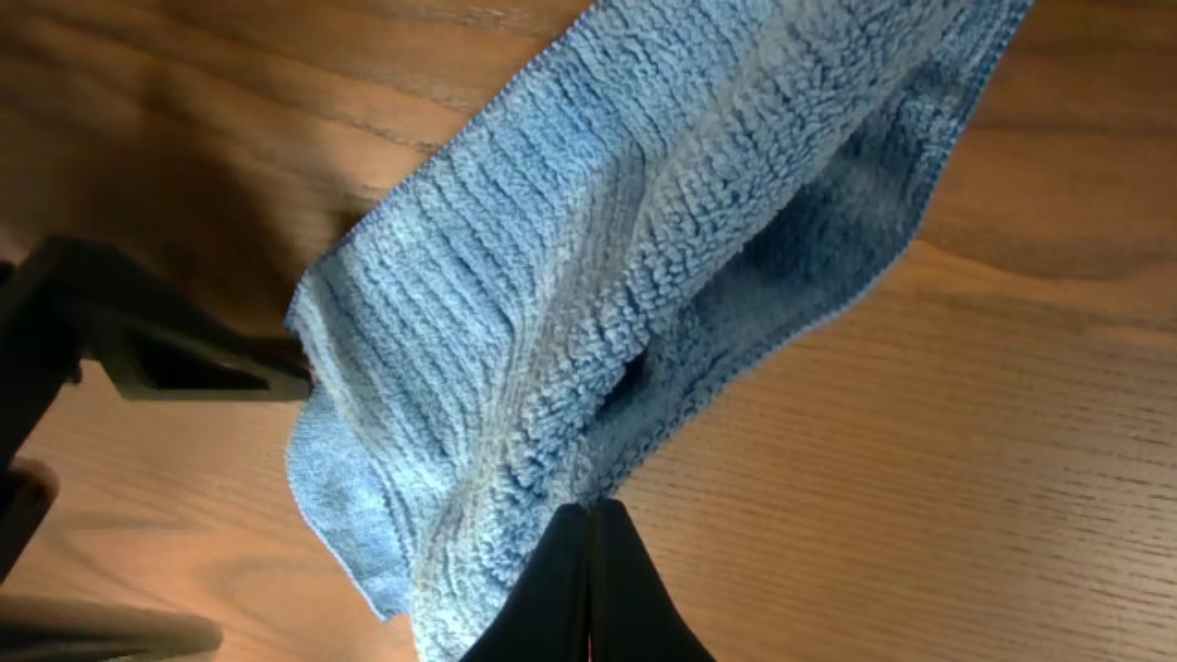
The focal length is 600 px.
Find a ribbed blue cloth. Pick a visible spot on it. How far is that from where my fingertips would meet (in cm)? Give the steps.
Where the fingertips would meet: pixel (581, 547), depth ≈ 9.5 cm
Ribbed blue cloth: pixel (668, 205), depth ≈ 13.3 cm
Forward = object depth - fingertip depth = 13.3 - 9.5 = 3.8 cm
Right of the fingertips ≈ 1.9 cm
Down from the fingertips ≈ -6.2 cm
Straight-line distance = sqrt(forward^2 + right^2 + down^2) = sqrt(3.8^2 + 1.9^2 + (-6.2)^2) = 7.5 cm
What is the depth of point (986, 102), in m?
0.146
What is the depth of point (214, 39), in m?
0.176
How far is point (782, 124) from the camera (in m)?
0.129
